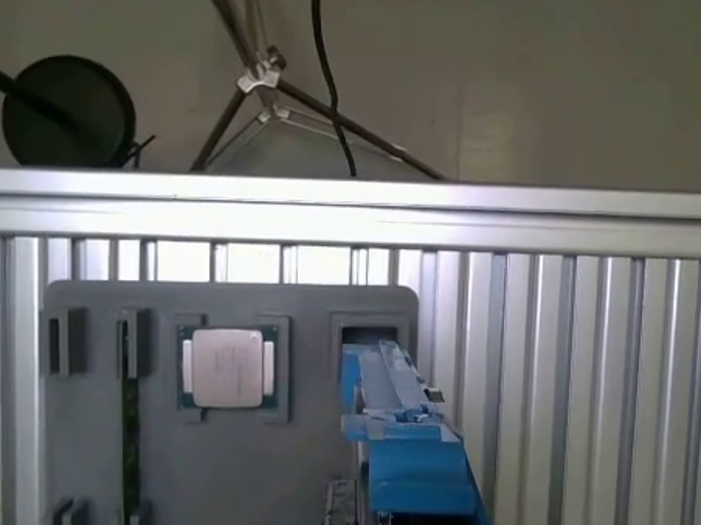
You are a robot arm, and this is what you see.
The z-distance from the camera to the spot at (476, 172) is 1161 millimeters.
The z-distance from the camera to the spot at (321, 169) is 1106 millimeters.
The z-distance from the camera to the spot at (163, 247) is 349 millimeters.
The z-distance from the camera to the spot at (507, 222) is 361 millimeters.
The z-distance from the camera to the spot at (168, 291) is 339 millimeters.
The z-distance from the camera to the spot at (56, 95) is 1052 millimeters.
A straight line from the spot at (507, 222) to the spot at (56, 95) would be 944 millimeters long.
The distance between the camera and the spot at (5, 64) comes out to 1129 millimeters.
